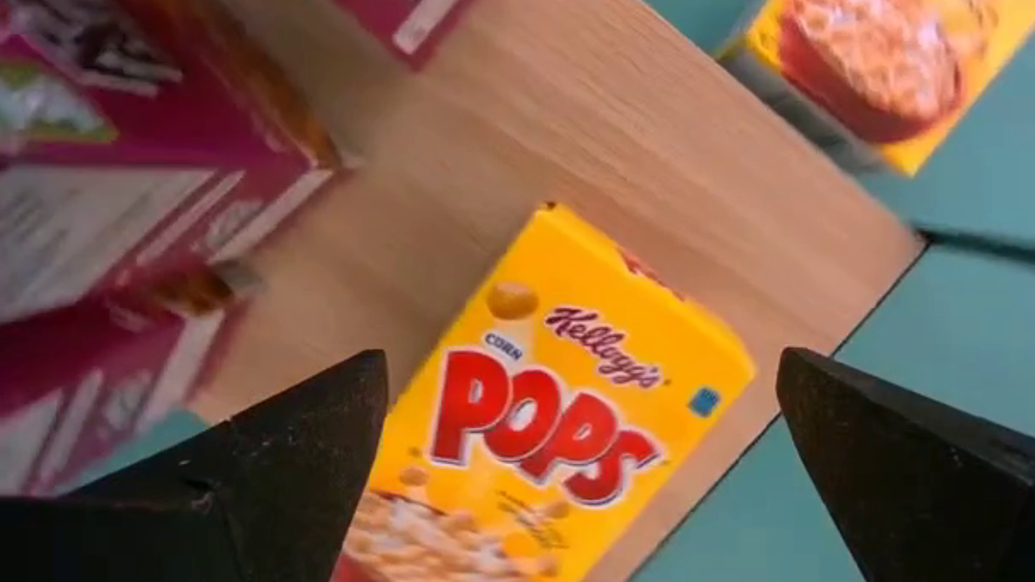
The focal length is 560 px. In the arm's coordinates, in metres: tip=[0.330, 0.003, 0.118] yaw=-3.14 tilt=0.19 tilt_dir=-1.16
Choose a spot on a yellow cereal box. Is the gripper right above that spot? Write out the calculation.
Yellow cereal box: pixel (584, 374)
Where the gripper would land: (600, 343)
Offset right in the picture ~ -0.004 m
Offset up in the picture ~ -0.008 m
Picture right, in the arm's axes = (cos(yaw), sin(yaw)) = (cos(-3.14), sin(-3.14)) = (-1.000, -0.002)
Picture up, in the arm's axes = (-sin(yaw), cos(yaw)) = (0.002, -1.000)
Move = offset right * picture right + offset up * picture up = -0.004 * (-1.000, -0.002) + (-0.008) * (0.002, -1.000) = (0.004, 0.008) m
Target = tip + move = (0.330, 0.003) + (0.004, 0.008) = (0.334, 0.011) m
Length of the move = sqrt(0.004**2 + 0.008**2) = 0.009 m
Lined up (within 0.02 m)? 0.009 < 0.02, so yes
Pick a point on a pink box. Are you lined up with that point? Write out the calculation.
Pink box: pixel (105, 358)
Where the gripper would land: (600, 343)
Offset right in the picture ~ -0.107 m
Offset up in the picture ~ 0.001 m
Picture right, in the arm's axes = (cos(yaw), sin(yaw)) = (cos(-3.14), sin(-3.14)) = (-1.000, -0.002)
Picture up, in the arm's axes = (-sin(yaw), cos(yaw)) = (0.002, -1.000)
Move = offset right * picture right + offset up * picture up = -0.107 * (-1.000, -0.002) + 0.001 * (0.002, -1.000) = (0.107, -0.001) m
Target = tip + move = (0.330, 0.003) + (0.107, -0.001) = (0.437, 0.002) m
Length of the move = sqrt(0.107**2 + (-0.001)**2) = 0.107 m
Lined up (within 0.02 m)? 0.107 >= 0.02, so no
